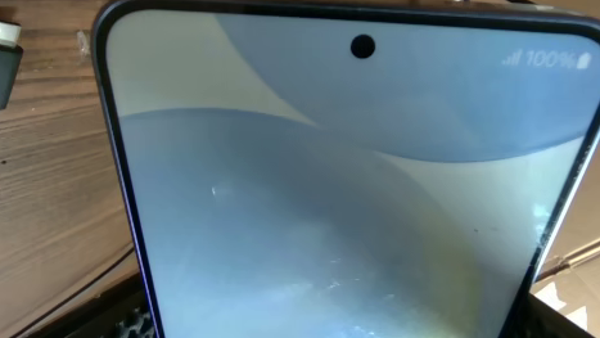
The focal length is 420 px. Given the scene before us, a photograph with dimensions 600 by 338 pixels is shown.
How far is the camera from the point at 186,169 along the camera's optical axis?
70mm

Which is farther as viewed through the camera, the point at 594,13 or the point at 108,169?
the point at 594,13

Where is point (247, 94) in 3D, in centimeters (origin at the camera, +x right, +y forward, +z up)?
(-0.8, 6.3, 1.1)

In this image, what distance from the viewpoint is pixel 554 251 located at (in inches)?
31.00

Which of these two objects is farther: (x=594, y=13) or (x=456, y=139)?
(x=594, y=13)

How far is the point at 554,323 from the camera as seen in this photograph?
75mm

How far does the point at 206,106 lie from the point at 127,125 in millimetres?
13

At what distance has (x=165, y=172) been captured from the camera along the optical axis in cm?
7.1

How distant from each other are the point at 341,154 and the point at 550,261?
2.944ft

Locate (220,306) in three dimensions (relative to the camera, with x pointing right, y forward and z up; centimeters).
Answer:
(-1.6, 8.6, -2.8)

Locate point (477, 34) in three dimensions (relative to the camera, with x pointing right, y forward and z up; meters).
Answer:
(0.024, 0.056, 0.018)

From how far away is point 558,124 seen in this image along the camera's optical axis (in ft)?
0.202

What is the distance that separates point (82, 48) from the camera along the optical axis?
5.79 inches

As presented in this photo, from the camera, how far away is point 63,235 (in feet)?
0.858

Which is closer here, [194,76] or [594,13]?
[194,76]

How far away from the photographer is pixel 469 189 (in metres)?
0.069

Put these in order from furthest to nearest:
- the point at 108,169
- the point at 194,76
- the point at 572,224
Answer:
1. the point at 572,224
2. the point at 108,169
3. the point at 194,76

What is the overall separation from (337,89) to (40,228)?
0.230 meters

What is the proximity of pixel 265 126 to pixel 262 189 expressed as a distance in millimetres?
12

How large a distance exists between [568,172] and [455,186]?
0.018 meters

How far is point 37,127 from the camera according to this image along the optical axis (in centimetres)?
16.5

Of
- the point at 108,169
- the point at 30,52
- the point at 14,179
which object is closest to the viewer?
the point at 30,52

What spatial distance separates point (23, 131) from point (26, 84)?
0.086ft
